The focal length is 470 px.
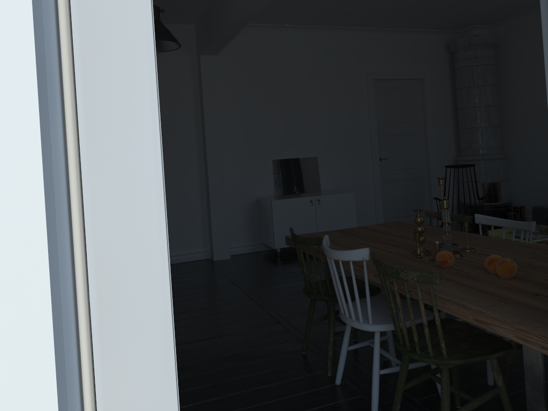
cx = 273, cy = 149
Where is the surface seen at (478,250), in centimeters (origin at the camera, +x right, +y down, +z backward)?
(114, 56, -262)

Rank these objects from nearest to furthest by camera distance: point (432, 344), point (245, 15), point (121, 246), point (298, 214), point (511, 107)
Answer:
point (121, 246) → point (432, 344) → point (245, 15) → point (298, 214) → point (511, 107)

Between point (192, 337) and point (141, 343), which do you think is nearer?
point (141, 343)

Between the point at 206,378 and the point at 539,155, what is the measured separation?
5.98 meters

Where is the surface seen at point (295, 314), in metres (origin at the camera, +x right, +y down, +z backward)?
(0.17, 1.35, -3.86)

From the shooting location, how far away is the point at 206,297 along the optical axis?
4.49m

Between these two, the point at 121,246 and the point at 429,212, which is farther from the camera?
the point at 429,212

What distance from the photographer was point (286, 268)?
17.7 feet

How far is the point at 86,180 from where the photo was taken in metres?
0.28

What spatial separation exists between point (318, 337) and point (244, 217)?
319 cm

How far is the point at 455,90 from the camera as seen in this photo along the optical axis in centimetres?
774

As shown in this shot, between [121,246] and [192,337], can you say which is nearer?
[121,246]

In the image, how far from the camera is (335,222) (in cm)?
627

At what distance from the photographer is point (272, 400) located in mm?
2546

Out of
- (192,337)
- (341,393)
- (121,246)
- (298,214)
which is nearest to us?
(121,246)

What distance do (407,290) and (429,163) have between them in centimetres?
585

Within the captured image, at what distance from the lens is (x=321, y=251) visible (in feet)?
9.50

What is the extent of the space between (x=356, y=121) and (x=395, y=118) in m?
0.73

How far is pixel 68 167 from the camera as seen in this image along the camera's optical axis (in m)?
0.31

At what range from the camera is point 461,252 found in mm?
2616

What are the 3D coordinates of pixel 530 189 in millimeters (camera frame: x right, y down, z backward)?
(3816, 602, -7023)

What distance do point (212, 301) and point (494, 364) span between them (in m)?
2.82

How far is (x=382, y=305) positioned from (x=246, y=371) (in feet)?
3.17
